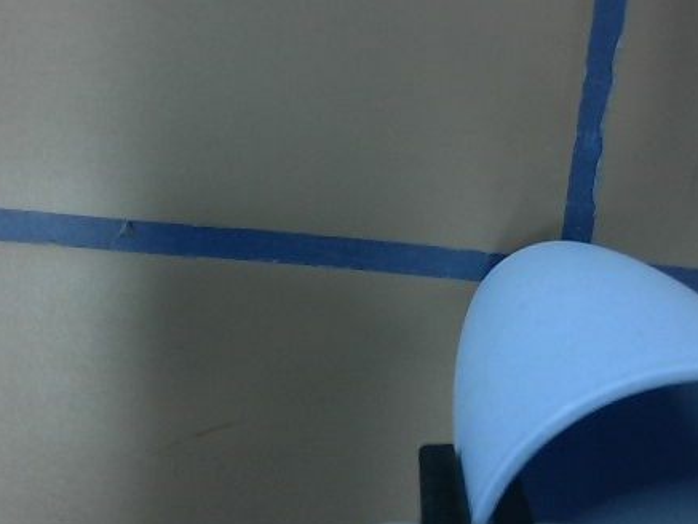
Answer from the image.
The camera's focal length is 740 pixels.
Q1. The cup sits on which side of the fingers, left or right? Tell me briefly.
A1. Horizontally, the cup is offset from the gripper to the right.

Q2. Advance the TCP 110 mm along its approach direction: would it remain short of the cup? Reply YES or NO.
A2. NO.

